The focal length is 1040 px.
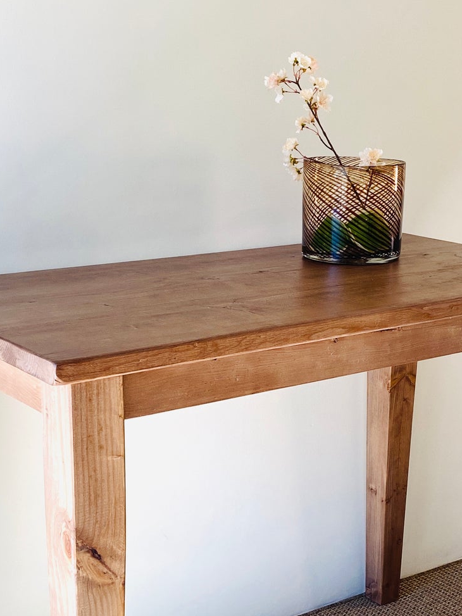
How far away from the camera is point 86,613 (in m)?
1.26

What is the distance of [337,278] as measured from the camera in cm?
168

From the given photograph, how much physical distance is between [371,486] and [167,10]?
3.48 ft

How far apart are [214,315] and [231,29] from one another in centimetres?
70

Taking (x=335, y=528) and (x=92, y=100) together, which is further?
(x=335, y=528)

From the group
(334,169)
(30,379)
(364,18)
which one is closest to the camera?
(30,379)

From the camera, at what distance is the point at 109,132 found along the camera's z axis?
179 centimetres

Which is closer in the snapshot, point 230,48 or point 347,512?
point 230,48

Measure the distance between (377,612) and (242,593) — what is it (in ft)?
1.07

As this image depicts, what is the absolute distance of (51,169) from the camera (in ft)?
5.71

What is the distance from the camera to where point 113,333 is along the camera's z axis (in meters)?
1.30

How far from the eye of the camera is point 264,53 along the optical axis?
1.94m

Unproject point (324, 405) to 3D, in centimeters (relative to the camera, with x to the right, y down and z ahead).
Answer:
(20, 20, 216)

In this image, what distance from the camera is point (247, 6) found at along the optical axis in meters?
1.90

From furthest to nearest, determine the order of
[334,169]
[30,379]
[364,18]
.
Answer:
1. [364,18]
2. [334,169]
3. [30,379]

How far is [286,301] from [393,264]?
14.5 inches

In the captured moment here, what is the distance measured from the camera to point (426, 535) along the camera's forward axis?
240cm

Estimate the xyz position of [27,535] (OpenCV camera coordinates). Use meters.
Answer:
(-0.36, 0.40, 1.83)

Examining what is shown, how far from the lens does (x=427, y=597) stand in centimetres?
228

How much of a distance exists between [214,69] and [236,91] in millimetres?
62

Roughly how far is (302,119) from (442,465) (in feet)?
3.23

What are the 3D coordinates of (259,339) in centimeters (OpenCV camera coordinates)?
(4, 4, 133)
